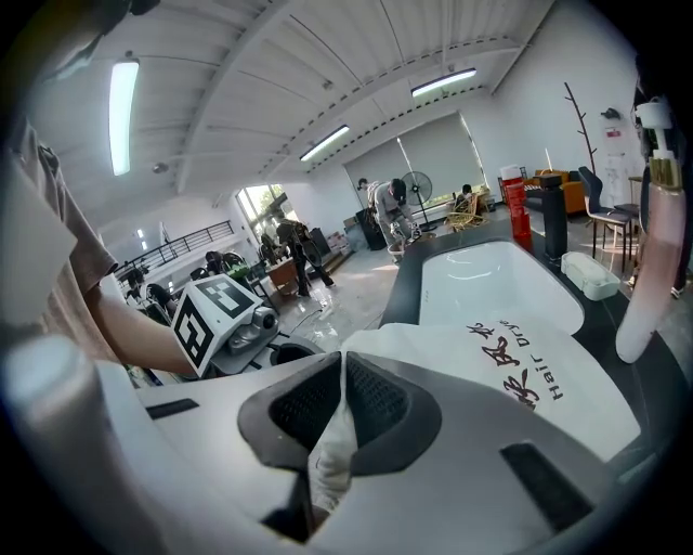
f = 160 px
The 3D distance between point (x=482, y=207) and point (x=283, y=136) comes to 4.546 m.
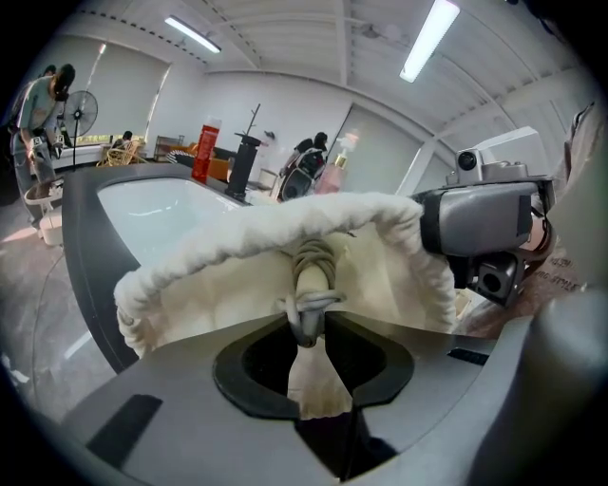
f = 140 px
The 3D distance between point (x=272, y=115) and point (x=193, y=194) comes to 3.198 m.
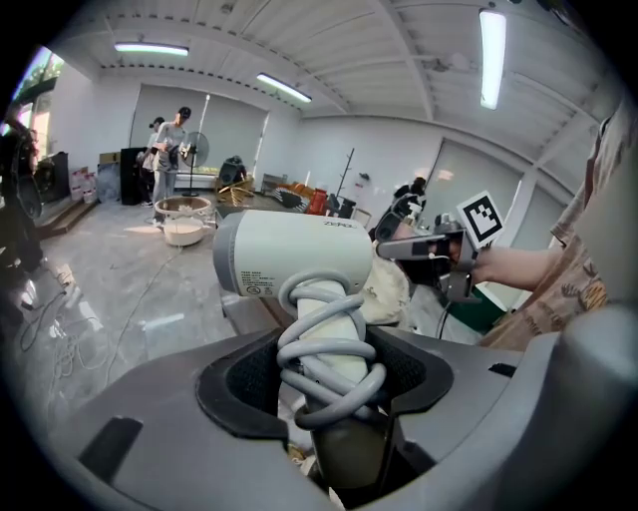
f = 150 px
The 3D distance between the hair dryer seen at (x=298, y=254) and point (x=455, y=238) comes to 0.211 m.
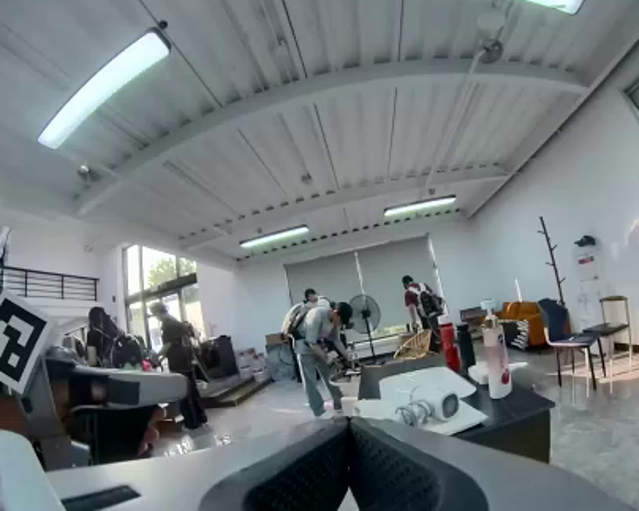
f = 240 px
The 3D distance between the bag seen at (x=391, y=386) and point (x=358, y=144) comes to 2.685 m.
